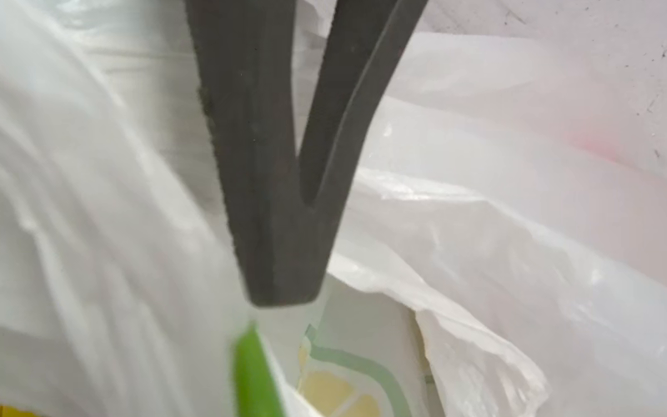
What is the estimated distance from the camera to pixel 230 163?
78 mm

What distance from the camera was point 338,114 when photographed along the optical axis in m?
0.098

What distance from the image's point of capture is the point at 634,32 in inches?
14.01

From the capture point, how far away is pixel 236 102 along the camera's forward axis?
7.5cm

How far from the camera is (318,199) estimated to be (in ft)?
0.305

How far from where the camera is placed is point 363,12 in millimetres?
104

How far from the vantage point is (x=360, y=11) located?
0.342 ft
